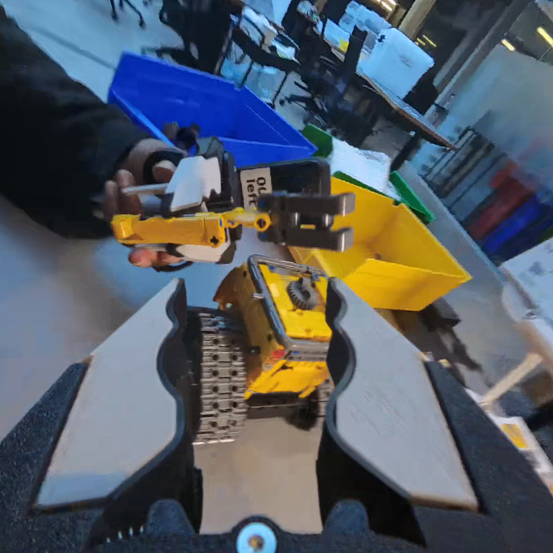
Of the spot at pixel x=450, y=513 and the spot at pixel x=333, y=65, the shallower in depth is the spot at pixel x=450, y=513.
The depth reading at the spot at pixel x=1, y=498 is 0.05 m.
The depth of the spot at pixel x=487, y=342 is 2.54 m.
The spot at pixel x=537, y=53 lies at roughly 5.00 m from the camera.
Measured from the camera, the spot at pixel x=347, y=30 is 4.80 m away.
